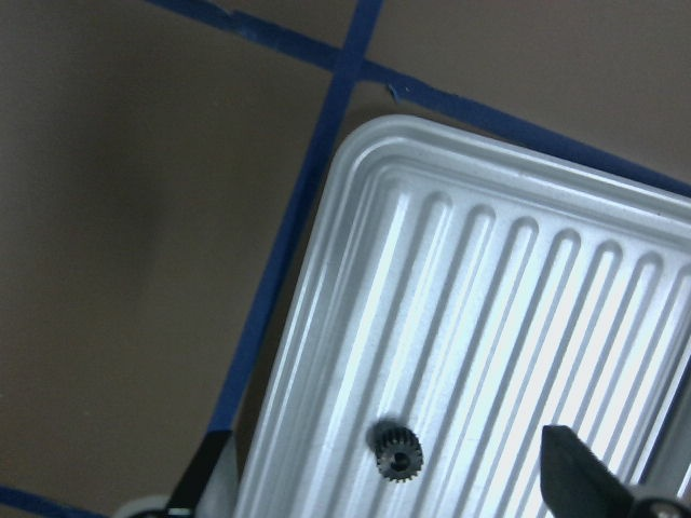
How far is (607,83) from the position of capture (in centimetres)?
21.2

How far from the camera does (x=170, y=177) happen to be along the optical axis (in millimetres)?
214

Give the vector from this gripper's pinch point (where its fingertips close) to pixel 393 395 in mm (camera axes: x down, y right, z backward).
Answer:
(5, 9, -71)

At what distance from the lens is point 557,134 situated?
0.215 metres

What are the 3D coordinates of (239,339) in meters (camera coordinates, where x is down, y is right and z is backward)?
(0.036, -0.049, -0.227)

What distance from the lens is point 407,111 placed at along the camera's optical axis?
21.2 cm

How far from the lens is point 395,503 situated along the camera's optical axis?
240mm

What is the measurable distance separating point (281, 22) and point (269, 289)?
112 mm

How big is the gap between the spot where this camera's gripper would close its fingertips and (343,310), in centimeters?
7.4

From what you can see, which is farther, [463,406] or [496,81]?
[463,406]

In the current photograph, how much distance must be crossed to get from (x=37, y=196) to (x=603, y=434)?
0.912 ft

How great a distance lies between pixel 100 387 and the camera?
0.751ft

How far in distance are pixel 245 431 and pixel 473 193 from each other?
0.150 metres

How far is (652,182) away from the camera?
0.220 metres

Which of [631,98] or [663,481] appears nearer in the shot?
[631,98]

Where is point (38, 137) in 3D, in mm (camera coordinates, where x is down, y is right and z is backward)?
(-51, -130, -211)

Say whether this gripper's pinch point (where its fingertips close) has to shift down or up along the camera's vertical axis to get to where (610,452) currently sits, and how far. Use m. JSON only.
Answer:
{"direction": "down", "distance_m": 0.035}

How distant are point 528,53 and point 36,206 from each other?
0.219m

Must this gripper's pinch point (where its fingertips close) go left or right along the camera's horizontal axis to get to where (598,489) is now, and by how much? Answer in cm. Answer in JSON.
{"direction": "right", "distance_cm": 4.4}

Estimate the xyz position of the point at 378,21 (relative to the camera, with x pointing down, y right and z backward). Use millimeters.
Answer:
(-98, 13, -206)

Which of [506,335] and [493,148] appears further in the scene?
[506,335]

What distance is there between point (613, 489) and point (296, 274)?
14.6 cm

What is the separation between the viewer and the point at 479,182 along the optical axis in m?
0.216

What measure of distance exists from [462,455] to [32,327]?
20.5 cm

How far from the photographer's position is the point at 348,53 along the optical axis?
20.8cm
